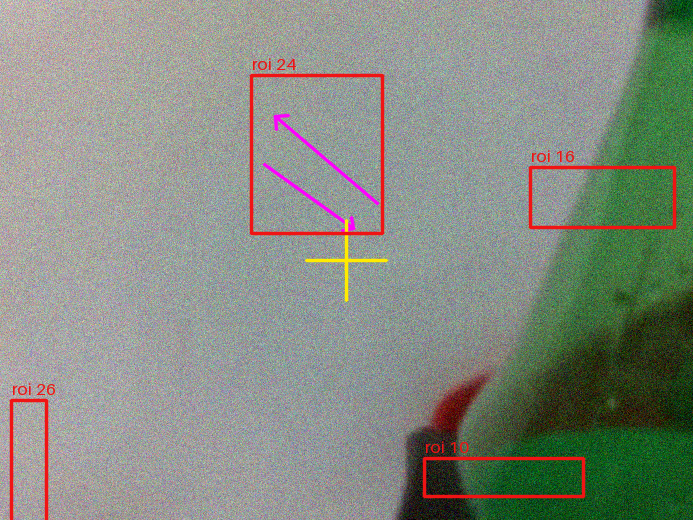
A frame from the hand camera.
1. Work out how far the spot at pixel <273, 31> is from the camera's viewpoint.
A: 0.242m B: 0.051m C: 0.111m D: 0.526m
D
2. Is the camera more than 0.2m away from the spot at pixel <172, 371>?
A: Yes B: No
A
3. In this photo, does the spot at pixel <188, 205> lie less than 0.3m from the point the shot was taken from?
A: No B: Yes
A
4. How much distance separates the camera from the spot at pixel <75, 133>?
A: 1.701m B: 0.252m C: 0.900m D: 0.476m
D
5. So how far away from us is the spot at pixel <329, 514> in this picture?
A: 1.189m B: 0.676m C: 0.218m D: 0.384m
D
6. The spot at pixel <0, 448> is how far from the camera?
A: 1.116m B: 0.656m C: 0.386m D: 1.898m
C
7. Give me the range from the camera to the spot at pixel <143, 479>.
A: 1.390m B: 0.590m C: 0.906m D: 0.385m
D
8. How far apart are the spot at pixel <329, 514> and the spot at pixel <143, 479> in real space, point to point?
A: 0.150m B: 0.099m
B
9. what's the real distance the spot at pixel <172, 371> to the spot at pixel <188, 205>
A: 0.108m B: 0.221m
A
